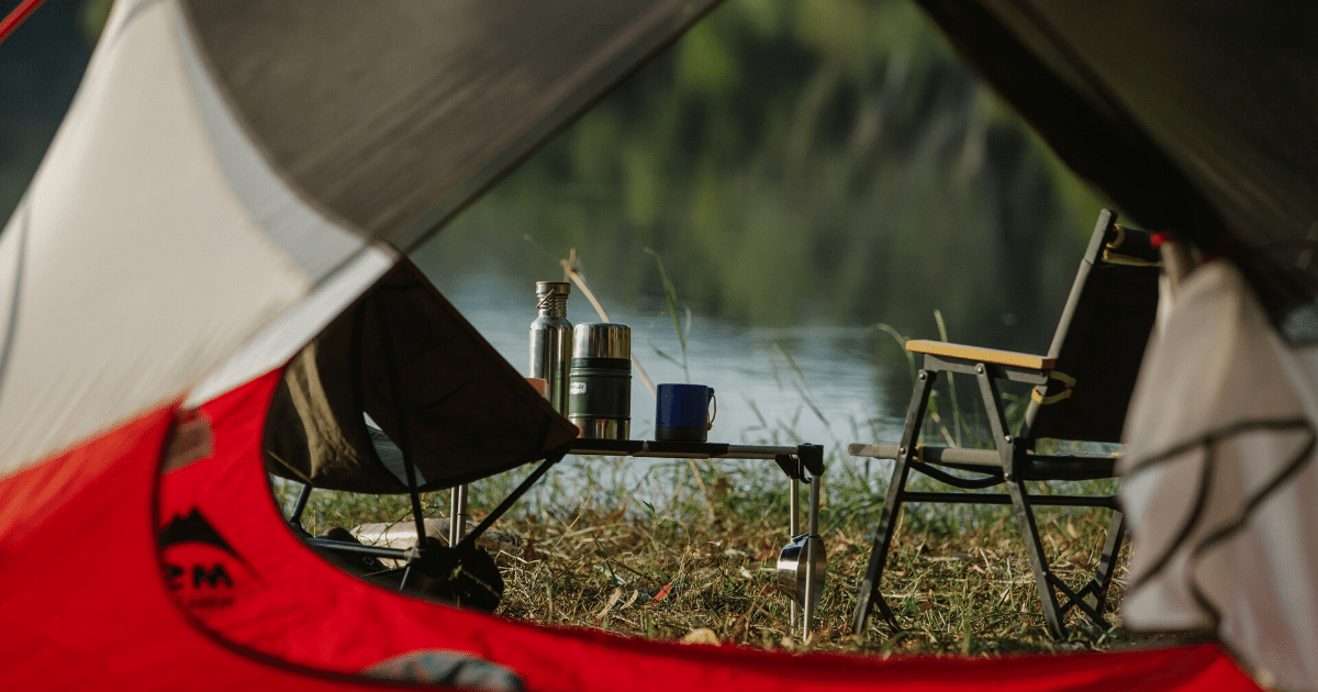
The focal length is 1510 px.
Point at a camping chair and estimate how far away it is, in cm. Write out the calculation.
Position in the image: (1050, 411)
Edges: (896, 625), (1149, 237)
Span in the image = √((1149 − 896)² + (625 − 237)²) = 463 px
True span ≈ 65.3 cm
Depth = focal length × true span ÷ span in the image = 1510 × 65.3 ÷ 463 = 213.0 cm
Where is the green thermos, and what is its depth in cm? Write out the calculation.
Position in the image: (601, 380)
Edges: (600, 322), (601, 437)
Span in the image = √((601 − 600)² + (437 − 322)²) = 115 px
True span ≈ 16.8 cm
Depth = focal length × true span ÷ span in the image = 1510 × 16.8 ÷ 115 = 220.6 cm
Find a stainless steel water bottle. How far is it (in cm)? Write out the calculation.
Position in the image: (553, 342)
Edges: (549, 281), (555, 410)
Span in the image = √((555 − 549)² + (410 − 281)²) = 129 px
True span ≈ 19.7 cm
Depth = focal length × true span ÷ span in the image = 1510 × 19.7 ÷ 129 = 230.6 cm
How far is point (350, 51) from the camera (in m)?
1.53
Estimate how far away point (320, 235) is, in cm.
147.8
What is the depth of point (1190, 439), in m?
1.43
